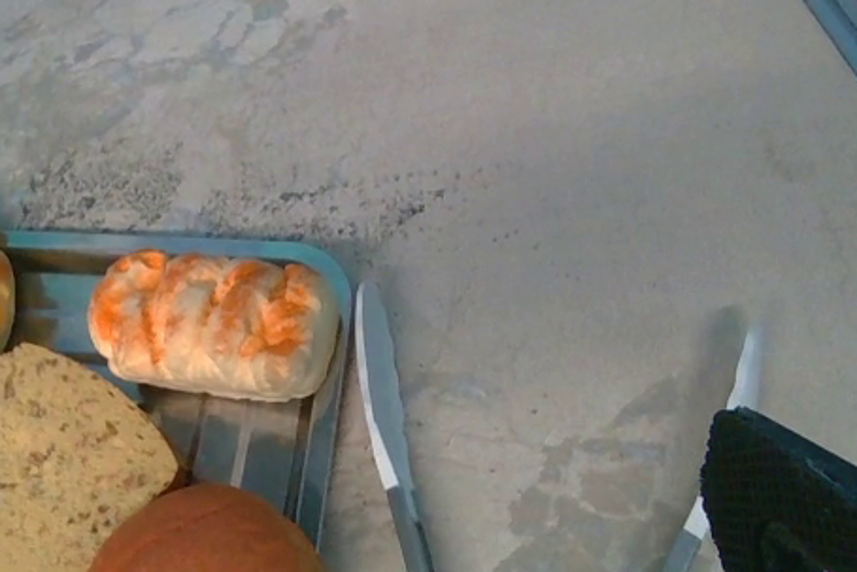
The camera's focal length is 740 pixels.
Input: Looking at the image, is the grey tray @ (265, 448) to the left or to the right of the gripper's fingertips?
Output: left
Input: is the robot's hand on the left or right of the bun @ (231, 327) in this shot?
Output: right
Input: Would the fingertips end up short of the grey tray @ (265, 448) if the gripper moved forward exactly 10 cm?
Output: yes
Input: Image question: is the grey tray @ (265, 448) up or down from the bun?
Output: down
